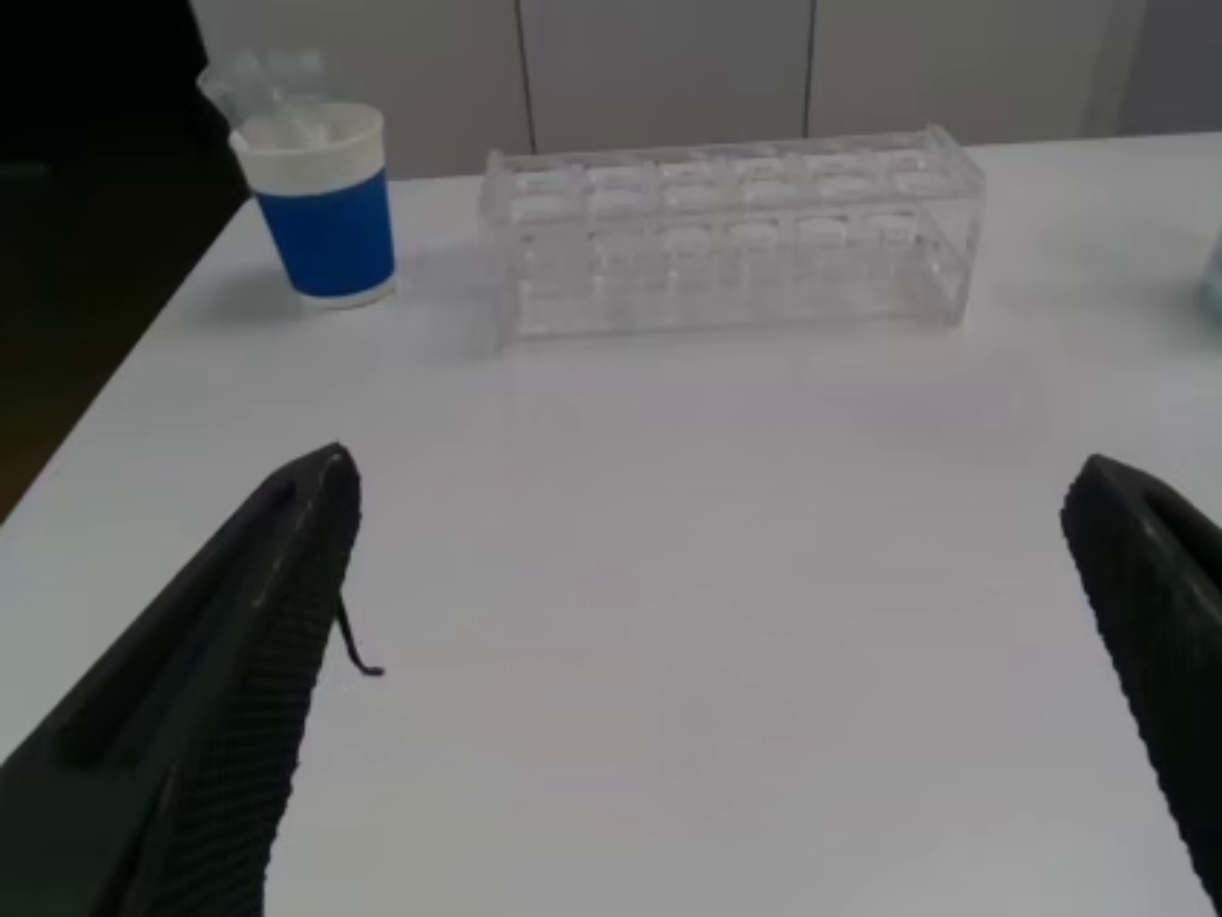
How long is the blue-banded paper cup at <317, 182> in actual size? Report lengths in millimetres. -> 98 millimetres
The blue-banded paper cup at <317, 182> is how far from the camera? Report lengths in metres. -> 0.465 metres
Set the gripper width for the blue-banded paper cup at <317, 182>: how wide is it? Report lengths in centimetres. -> 6.3 centimetres
